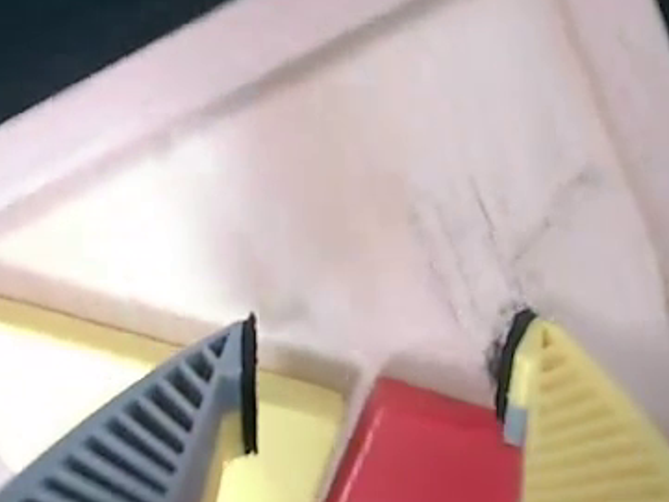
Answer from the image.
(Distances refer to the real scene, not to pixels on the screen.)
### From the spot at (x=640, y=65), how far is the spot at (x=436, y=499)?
Roughly 0.079 m.

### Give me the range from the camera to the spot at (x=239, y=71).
Roughly 0.127 m.

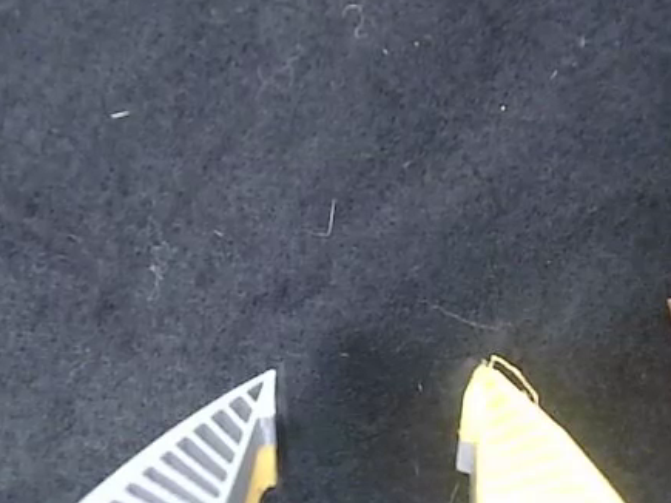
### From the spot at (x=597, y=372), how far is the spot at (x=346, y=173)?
Roughly 0.064 m.

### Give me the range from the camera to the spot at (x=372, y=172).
Roughly 0.140 m.

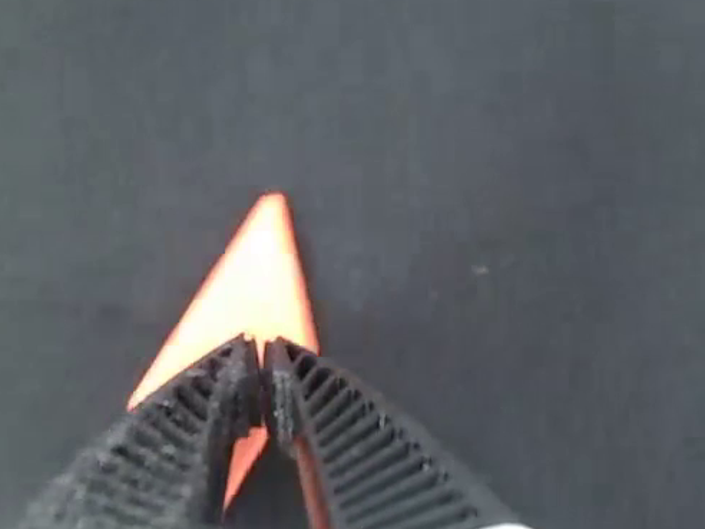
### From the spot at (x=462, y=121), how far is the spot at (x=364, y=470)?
Roughly 0.097 m.

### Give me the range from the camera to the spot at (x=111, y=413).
Roughly 0.135 m.

